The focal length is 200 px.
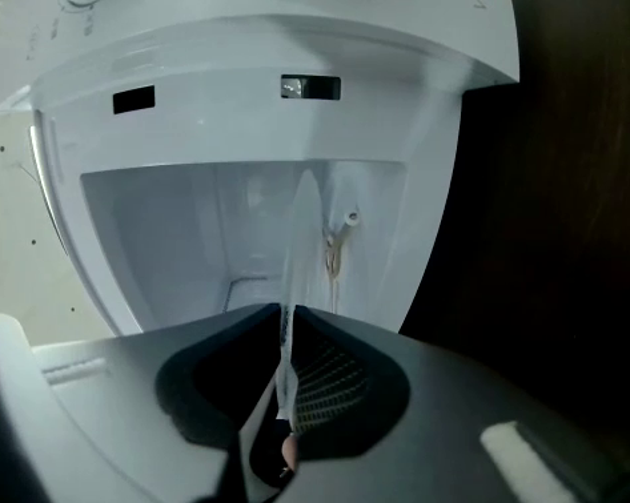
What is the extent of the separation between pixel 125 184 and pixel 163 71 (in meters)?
0.083

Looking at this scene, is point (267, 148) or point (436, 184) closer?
point (267, 148)

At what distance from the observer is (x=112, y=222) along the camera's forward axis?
9.0cm

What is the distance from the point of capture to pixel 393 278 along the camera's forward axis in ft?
0.470

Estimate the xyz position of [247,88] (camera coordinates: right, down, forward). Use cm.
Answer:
(-2.7, -6.6, 6.2)

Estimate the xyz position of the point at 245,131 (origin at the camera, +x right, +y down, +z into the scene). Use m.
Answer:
(-0.030, -0.051, 0.074)

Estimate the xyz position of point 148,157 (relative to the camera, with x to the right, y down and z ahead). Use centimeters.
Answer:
(-8.1, -4.3, 7.2)

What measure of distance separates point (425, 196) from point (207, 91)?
12.4 cm

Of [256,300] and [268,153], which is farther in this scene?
[256,300]

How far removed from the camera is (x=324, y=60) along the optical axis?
7.3 centimetres

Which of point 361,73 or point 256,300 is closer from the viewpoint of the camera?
point 361,73

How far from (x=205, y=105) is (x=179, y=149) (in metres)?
0.024

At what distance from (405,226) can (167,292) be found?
0.212m

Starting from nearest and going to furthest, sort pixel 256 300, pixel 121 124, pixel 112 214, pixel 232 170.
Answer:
pixel 121 124
pixel 112 214
pixel 232 170
pixel 256 300

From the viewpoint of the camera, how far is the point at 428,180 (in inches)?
4.00

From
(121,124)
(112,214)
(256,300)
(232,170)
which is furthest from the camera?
(256,300)

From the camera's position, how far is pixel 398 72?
0.078 metres

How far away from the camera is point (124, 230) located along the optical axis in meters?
0.103

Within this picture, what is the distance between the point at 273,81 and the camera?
63 mm

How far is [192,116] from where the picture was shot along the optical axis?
0.065 metres

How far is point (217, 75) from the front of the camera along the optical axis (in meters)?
0.056

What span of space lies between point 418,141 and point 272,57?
0.275 feet

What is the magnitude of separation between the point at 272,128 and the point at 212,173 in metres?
0.265
